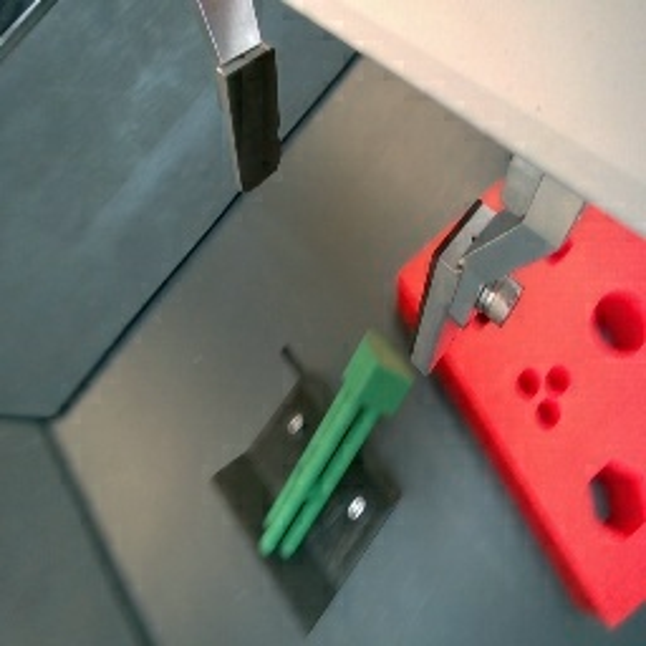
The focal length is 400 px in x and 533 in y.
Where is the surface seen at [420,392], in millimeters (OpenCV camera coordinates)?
(93, 47, 353)

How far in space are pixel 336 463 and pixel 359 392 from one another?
0.057 meters

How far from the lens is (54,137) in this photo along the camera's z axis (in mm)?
372

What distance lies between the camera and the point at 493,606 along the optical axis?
0.993 ft

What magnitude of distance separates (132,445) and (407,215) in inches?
12.84

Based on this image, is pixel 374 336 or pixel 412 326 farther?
pixel 412 326

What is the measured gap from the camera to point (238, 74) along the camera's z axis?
0.136 m

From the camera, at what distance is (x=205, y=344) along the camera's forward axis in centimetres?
40.4

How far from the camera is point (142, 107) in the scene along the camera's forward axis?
391 millimetres

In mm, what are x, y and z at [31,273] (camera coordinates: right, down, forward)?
(-280, -36, 384)

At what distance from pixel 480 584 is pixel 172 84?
443 millimetres

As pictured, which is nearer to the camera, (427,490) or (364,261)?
(427,490)

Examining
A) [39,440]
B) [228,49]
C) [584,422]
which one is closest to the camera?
[228,49]

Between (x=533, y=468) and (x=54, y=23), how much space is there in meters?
0.492

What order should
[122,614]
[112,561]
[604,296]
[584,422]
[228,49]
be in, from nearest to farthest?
[228,49] < [584,422] < [604,296] < [122,614] < [112,561]

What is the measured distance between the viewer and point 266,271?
412 millimetres

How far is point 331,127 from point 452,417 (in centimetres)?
26.6

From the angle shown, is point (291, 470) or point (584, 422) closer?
point (584, 422)

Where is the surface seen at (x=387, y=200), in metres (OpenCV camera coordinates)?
(0.073, -0.094, 0.405)

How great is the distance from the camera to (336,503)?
336 mm

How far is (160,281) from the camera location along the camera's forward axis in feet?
1.390

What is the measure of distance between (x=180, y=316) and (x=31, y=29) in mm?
234

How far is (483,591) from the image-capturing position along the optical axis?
306mm
